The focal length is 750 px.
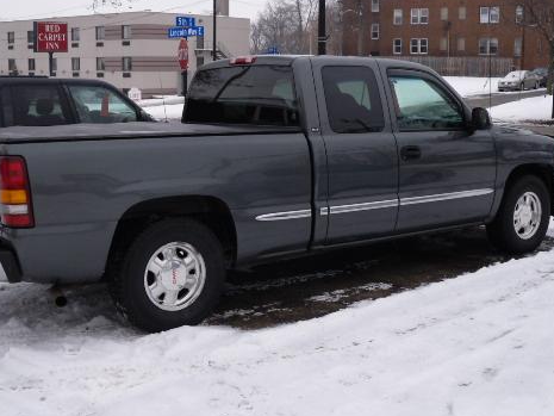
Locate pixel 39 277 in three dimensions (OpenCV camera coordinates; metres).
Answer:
(-1.46, 0.42, 4.58)

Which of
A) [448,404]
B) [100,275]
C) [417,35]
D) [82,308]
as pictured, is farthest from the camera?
[417,35]

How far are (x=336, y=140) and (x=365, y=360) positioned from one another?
1853 millimetres

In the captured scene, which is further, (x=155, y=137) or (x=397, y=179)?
(x=397, y=179)

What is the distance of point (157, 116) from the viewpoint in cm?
3174

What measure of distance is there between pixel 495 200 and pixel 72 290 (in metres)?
3.91

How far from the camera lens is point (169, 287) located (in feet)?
16.6

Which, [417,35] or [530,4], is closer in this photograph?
[530,4]

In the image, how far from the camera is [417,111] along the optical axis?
6.47 meters

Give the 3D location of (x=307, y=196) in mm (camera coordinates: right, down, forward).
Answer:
(231, -90, 5613)

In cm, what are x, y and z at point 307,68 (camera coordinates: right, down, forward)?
(24, -108, 582)

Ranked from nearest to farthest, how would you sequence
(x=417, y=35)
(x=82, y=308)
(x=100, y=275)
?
(x=100, y=275) → (x=82, y=308) → (x=417, y=35)

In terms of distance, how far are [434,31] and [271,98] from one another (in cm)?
6692

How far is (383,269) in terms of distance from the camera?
6.89 meters

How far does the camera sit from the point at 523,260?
23.2 ft

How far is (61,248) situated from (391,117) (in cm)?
297

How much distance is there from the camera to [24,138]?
4450 millimetres

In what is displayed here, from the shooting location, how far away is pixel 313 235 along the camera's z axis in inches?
225

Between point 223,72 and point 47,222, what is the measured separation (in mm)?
2499

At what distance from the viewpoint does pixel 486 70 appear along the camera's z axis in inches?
2521

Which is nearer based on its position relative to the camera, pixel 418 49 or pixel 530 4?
pixel 530 4

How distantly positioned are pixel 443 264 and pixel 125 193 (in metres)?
3.52

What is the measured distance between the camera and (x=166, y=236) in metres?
4.98
